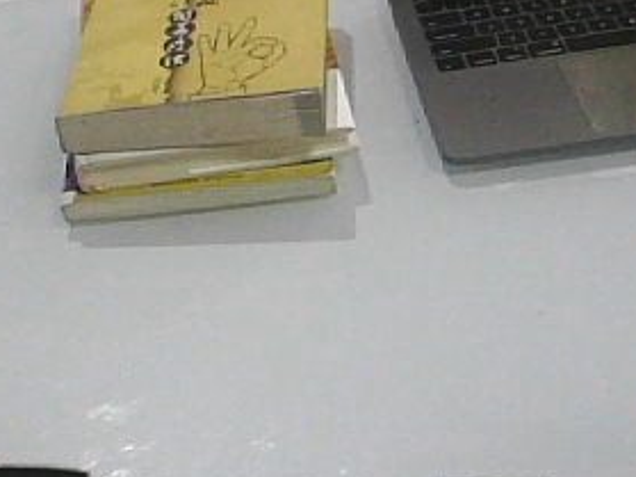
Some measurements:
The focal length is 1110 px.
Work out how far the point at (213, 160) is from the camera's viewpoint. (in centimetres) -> 61.3 cm.
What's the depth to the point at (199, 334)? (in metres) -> 0.545 m.
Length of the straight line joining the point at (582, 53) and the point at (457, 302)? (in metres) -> 0.228 m.
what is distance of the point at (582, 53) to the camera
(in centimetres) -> 69.8 cm.
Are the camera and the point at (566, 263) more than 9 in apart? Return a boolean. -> True
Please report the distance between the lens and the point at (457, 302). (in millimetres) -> 548 mm.
